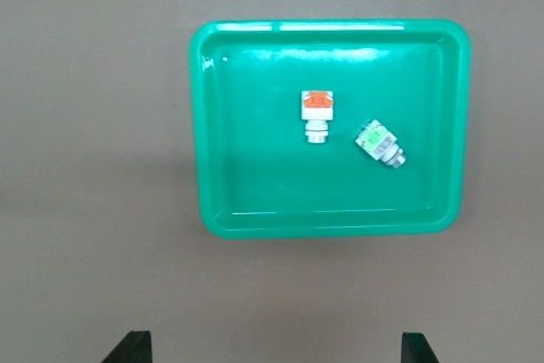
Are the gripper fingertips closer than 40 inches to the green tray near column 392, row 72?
yep
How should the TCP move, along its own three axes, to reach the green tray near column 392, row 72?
right 4.7 inches; up 6.5 inches; forward 15.1 inches
